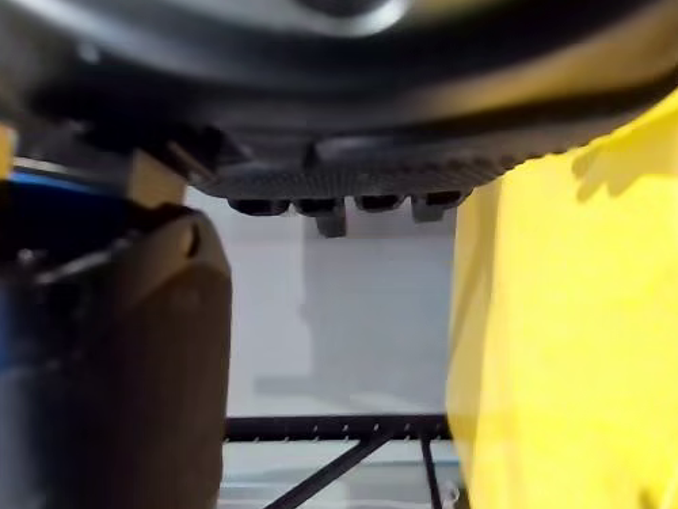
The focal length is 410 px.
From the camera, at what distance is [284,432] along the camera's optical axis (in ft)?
2.42

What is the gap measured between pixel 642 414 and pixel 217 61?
24.7 cm

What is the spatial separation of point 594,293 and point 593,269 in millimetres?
15

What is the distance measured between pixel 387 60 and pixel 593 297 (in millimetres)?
253

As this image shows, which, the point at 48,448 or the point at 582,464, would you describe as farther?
the point at 582,464

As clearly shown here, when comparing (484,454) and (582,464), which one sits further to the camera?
(484,454)

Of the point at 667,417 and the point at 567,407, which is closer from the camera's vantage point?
the point at 667,417

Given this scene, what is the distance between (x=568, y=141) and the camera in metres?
0.07

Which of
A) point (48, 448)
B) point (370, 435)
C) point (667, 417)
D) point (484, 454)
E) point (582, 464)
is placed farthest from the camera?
point (370, 435)

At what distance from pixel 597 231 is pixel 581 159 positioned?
0.164 ft

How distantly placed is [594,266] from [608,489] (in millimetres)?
129

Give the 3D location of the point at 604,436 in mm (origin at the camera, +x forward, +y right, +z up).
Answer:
(235, 155, -107)

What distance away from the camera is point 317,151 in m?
0.06

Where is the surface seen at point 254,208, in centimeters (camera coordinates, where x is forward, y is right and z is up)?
(10.3, -2.1, 1.1)

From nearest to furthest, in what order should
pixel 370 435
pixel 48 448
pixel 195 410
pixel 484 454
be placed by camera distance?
pixel 48 448
pixel 195 410
pixel 484 454
pixel 370 435

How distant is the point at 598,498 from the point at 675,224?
0.554 feet

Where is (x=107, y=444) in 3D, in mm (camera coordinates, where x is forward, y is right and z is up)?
(46, -28, -23)

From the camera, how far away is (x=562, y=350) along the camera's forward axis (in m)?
0.29

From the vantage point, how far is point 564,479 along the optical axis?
281mm

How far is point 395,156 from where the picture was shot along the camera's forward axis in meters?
0.06

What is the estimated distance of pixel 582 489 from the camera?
0.844 feet

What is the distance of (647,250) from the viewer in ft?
0.67

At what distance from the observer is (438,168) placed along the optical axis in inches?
2.73
